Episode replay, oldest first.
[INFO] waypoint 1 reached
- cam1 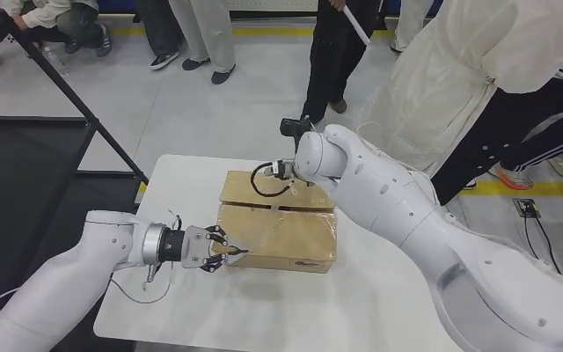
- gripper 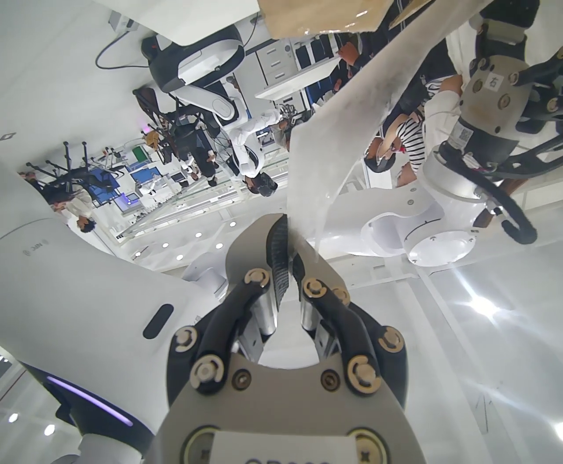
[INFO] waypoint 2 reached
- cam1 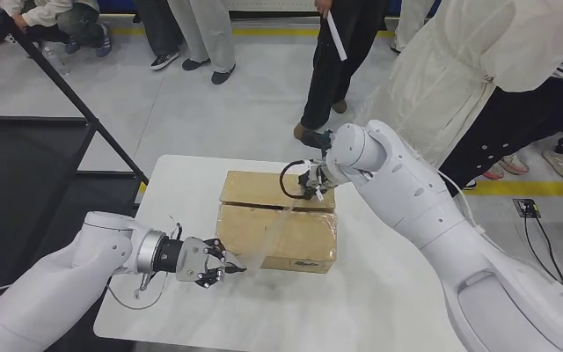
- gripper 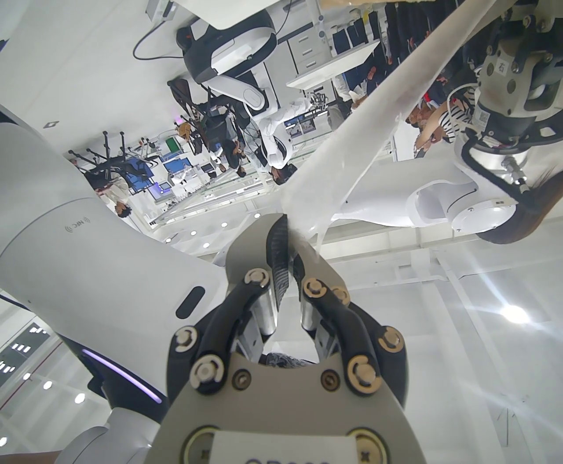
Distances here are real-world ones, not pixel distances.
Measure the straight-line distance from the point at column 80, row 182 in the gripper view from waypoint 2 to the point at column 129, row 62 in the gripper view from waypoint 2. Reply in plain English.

Around 74.2 in.

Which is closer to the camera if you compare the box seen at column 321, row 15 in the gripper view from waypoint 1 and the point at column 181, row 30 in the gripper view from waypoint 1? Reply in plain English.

Pretty sure it's the box seen at column 321, row 15 in the gripper view from waypoint 1.

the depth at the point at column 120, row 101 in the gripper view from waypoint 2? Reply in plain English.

About 83.4 in.

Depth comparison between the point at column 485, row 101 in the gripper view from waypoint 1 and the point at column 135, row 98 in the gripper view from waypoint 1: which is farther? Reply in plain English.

I think the point at column 135, row 98 in the gripper view from waypoint 1.

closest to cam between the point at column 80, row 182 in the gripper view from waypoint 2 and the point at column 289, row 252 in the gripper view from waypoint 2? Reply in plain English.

The point at column 289, row 252 in the gripper view from waypoint 2 is the nearer one.

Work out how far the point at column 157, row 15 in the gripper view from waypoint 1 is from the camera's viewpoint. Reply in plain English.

Depth: 13.4 in.

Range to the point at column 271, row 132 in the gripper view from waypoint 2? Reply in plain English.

67.0 in or so.

